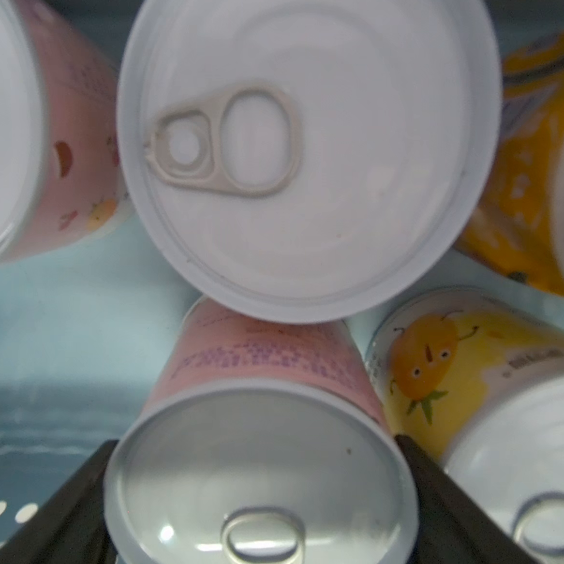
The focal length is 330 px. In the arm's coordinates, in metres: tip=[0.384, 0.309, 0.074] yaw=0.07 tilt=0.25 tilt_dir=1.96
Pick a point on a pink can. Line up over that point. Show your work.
Pink can: at (257, 469)
Spot straight below the gripper: (255, 455)
Gap right in the picture ≈ 0.002 m
Gap up in the picture ≈ 0.015 m (measured parallel to the ground, though from here the point appears below the landing spot)
Picture right, in the arm's axes = (cos(yaw), sin(yaw)) = (cos(0.07), sin(0.07)) = (0.998, 0.070)
Picture up, in the arm's axes = (-sin(yaw), cos(yaw)) = (-0.070, 0.998)
Move = gap right · picture right + gap up · picture up = 0.002 · (0.998, 0.070) + 0.015 · (-0.070, 0.998) = (0.001, 0.015) m
New position = tip + move = (0.384, 0.309) + (0.001, 0.015) = (0.385, 0.324) m
Length of the move = √(0.001² + 0.015²) = 0.015 m
Lined up before moving (within 0.02 m)? 0.015 < 0.02, so yes
